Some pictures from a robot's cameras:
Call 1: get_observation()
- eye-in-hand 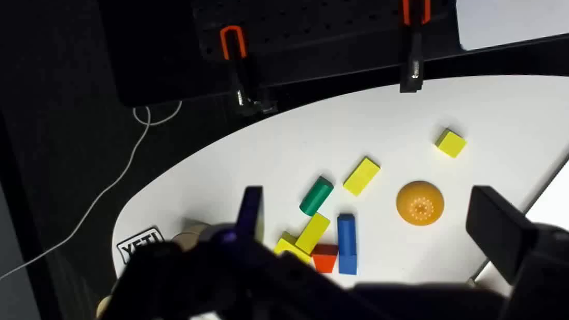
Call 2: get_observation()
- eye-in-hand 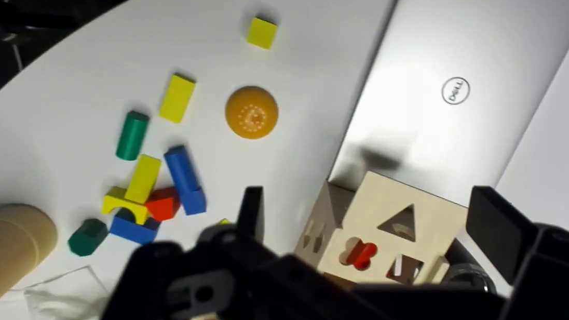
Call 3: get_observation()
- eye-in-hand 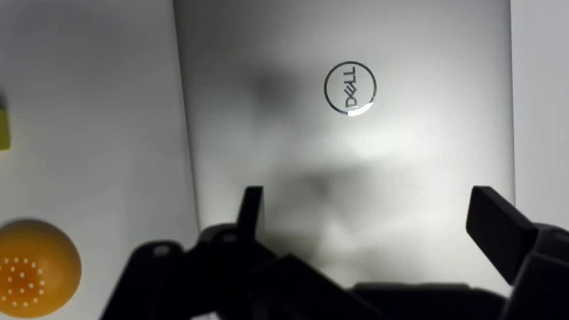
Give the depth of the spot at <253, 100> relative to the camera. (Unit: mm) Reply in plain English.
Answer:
The picture puts the spot at <253, 100> at a depth of 250mm.
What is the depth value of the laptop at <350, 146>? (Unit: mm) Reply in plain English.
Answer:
From the look of it, the laptop at <350, 146> is 255mm from the camera.
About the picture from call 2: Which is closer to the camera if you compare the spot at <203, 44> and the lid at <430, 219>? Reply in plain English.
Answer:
Looking at the spot at <203, 44> and the lid at <430, 219>, what sits nearer the lens is the lid at <430, 219>.
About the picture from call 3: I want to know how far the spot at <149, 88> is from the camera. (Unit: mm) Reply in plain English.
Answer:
The picture puts the spot at <149, 88> at a depth of 262mm.
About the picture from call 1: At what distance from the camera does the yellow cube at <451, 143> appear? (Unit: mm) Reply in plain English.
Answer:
The depth of the yellow cube at <451, 143> is 550mm.
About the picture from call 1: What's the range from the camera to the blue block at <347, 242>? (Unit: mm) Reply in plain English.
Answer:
From the look of it, the blue block at <347, 242> is 606mm from the camera.
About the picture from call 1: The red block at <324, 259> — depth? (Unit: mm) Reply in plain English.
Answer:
Looking through the camera, the red block at <324, 259> is about 623mm away.
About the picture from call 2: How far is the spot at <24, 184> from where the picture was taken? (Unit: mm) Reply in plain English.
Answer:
From where the picture was taken, the spot at <24, 184> is about 553mm away.
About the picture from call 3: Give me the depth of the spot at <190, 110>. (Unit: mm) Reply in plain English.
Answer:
The spot at <190, 110> lies at roughly 250mm from the camera.
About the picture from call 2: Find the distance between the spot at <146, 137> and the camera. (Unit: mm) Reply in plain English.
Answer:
Looking through the camera, the spot at <146, 137> is about 525mm away.
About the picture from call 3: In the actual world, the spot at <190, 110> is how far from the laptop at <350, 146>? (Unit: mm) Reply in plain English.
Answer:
In the real scene, the spot at <190, 110> and the laptop at <350, 146> are separated by 108mm, point to point.
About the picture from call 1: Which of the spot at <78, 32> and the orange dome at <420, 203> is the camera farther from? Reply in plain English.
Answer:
Between the spot at <78, 32> and the orange dome at <420, 203>, the one lying at greater depth is the spot at <78, 32>.
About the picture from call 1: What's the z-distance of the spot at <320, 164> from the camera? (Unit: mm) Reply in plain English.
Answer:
Relative to the camera, the spot at <320, 164> sits at a depth of 619mm.
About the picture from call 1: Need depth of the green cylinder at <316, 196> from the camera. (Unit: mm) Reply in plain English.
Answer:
From where the picture was taken, the green cylinder at <316, 196> is about 612mm away.
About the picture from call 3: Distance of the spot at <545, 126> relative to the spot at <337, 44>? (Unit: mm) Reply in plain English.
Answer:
Taking depth into account, the spot at <337, 44> and the spot at <545, 126> are 163mm apart.
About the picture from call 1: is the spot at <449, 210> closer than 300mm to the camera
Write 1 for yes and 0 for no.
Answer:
0
